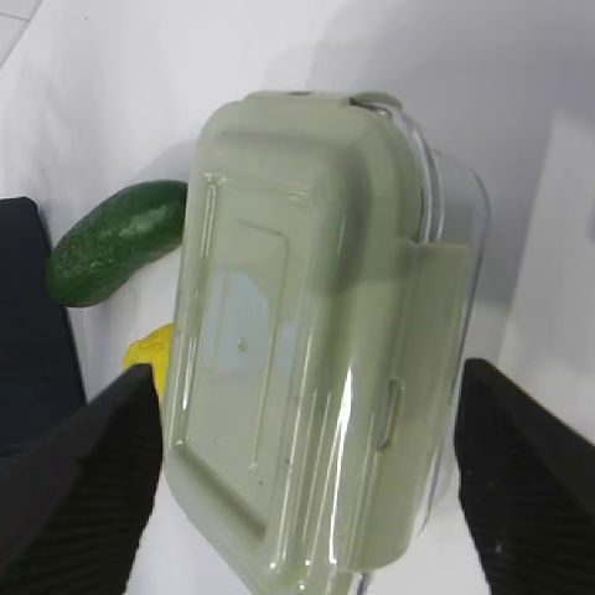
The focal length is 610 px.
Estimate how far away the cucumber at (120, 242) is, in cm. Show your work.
True size ≈ 3.8 cm
Edge pixels: (95, 208), (139, 268)
Apparent size = √((139 − 95)² + (268 − 208)²) = 74 px
Distance = focal length × true size / apparent size = 610 × 3.8 / 74 = 31.3 cm
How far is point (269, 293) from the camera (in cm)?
16.4
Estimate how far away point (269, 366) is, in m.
0.164
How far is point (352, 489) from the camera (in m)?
0.145
